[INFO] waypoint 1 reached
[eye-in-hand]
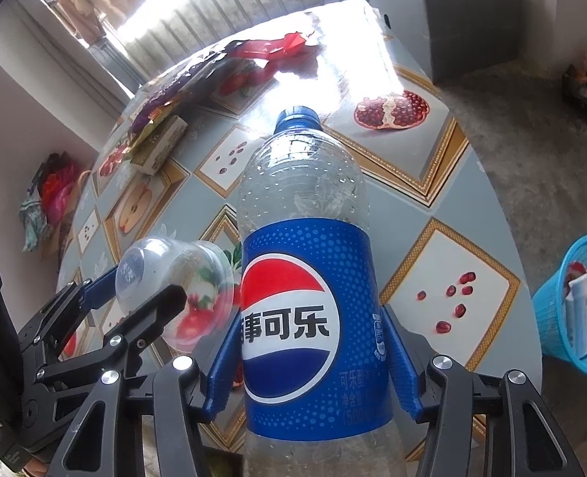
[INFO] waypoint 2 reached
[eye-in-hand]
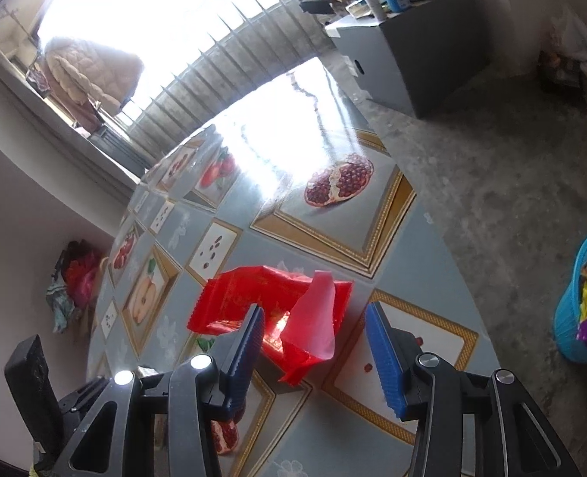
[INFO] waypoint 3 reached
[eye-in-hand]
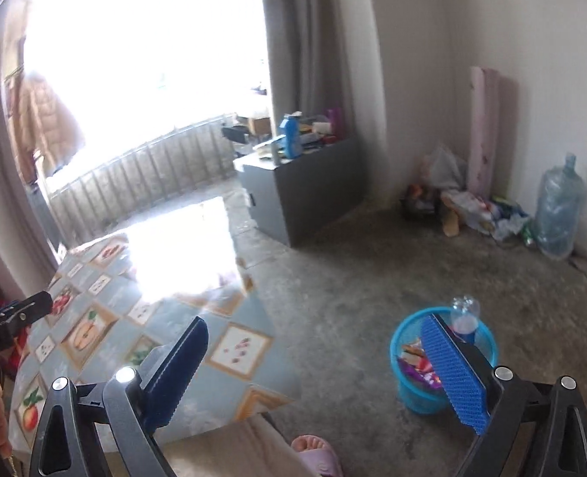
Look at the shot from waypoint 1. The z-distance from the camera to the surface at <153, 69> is 187.3 cm.
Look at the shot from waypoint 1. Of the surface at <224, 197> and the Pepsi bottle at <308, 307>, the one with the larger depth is the surface at <224, 197>.
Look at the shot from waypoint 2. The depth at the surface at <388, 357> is 7.7 cm.
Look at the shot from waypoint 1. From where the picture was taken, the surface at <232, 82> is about 31.0 cm away.
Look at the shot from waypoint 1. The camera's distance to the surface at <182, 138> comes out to 29.7 cm.
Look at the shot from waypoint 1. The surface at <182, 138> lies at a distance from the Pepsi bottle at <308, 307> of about 29.5 cm.
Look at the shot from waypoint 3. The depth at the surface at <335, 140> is 124.0 cm.
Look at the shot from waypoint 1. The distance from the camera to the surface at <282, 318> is 8.8 cm.
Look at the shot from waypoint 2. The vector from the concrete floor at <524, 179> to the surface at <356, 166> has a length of 66.3 cm.
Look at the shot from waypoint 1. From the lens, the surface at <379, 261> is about 14.6 cm away.
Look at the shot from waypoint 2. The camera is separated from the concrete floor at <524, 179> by 51.5 cm.
